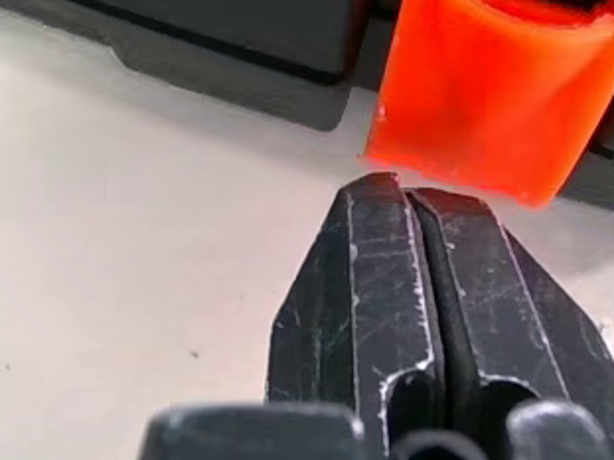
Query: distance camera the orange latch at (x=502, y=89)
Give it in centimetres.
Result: around 8.9 cm
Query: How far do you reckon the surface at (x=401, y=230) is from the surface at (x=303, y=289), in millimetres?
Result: around 13 mm
